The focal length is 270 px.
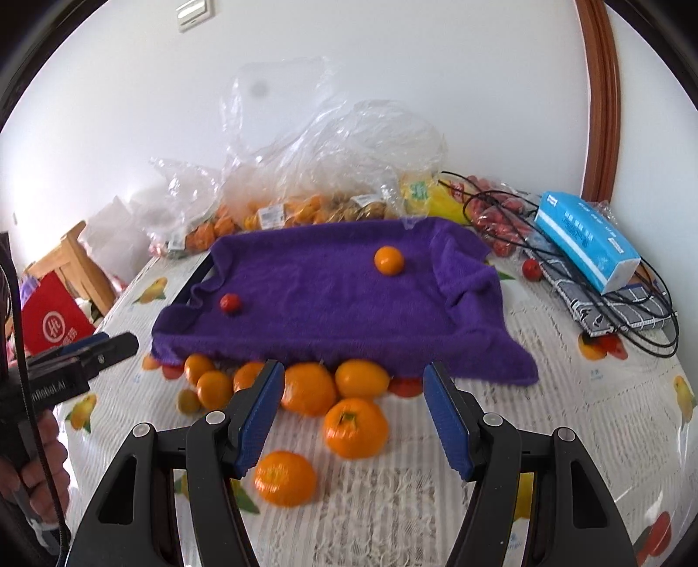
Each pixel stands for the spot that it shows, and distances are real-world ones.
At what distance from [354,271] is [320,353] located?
141 millimetres

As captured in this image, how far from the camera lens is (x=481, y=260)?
298 mm

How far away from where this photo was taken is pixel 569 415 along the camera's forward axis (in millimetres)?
152

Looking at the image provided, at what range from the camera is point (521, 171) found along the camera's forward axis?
1.383 feet

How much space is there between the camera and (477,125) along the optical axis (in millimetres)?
382

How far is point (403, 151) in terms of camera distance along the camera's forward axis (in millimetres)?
303

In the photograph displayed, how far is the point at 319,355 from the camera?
0.672ft

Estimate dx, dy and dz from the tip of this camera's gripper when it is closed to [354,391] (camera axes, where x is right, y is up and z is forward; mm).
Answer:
(-1, -32, 58)

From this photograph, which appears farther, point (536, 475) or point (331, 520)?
point (331, 520)

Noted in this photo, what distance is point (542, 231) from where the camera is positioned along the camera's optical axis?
0.307 meters

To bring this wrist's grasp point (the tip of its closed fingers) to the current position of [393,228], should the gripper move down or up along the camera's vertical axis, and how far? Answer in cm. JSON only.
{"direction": "up", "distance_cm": 12.6}

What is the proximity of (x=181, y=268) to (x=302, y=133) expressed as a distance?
0.303 metres

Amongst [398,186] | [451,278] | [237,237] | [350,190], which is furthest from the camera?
[350,190]

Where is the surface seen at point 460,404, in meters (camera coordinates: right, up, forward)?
(0.036, -0.036, 0.081)

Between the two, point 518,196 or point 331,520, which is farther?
point 518,196

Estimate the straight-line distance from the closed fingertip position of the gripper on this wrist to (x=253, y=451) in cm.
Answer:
6.9

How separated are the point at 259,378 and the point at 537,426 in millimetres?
202

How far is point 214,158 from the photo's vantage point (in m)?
0.464

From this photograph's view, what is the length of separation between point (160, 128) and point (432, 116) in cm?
58.6

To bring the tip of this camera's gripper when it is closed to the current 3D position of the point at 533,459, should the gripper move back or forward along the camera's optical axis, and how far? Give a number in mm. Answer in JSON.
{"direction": "back", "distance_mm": 71}

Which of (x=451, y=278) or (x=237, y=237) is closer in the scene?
(x=451, y=278)

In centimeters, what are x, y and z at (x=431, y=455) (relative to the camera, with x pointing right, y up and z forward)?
(5.4, -11.2, 16.0)

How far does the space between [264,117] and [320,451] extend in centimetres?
45.5

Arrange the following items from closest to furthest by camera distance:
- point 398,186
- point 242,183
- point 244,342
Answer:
1. point 244,342
2. point 398,186
3. point 242,183

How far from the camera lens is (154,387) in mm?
221

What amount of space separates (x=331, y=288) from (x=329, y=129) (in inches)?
7.90

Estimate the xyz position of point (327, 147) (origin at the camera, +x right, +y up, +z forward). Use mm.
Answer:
(-35, 196, 313)
